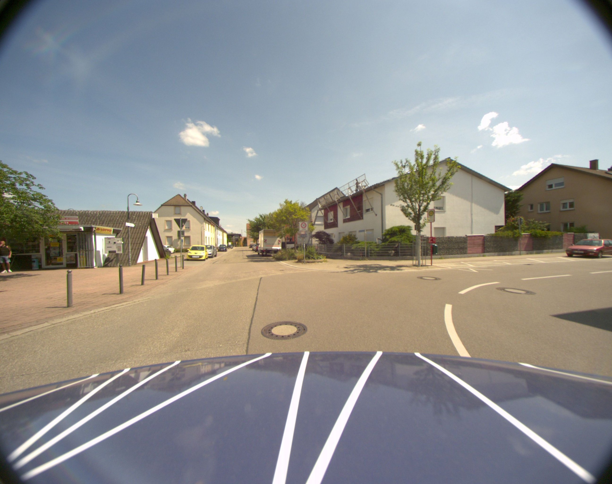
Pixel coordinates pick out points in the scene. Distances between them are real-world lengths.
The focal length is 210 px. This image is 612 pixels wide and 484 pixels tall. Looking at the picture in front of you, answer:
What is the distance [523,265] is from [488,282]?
7.80m

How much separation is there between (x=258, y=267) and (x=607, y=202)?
37009 millimetres

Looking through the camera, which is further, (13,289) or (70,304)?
(13,289)

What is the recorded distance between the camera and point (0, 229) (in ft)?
31.6

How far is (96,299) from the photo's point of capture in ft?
21.3

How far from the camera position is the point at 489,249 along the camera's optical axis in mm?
17546

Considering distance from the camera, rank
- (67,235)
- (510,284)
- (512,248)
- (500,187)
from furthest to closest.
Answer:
(500,187)
(512,248)
(67,235)
(510,284)

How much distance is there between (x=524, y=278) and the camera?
9.10 m

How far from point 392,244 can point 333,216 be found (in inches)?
523

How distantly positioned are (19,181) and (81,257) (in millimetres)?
5286

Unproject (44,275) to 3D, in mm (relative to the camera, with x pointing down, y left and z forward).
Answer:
(1662, 13893, 11368)

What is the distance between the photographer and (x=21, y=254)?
526 inches

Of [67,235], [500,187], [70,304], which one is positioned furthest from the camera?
[500,187]

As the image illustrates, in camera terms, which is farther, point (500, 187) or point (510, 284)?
point (500, 187)

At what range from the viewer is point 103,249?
1430cm

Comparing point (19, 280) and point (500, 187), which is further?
point (500, 187)

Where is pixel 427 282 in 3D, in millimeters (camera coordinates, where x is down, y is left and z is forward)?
(1476, -4679, 8337)

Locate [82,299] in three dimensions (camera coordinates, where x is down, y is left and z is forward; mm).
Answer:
(1682, 6851, 6537)

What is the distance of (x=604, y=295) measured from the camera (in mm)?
6599

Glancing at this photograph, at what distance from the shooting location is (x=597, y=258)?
15.5 meters

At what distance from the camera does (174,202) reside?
40.7 metres

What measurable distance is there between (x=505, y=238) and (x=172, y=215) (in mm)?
47835

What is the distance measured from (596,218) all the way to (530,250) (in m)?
13.7
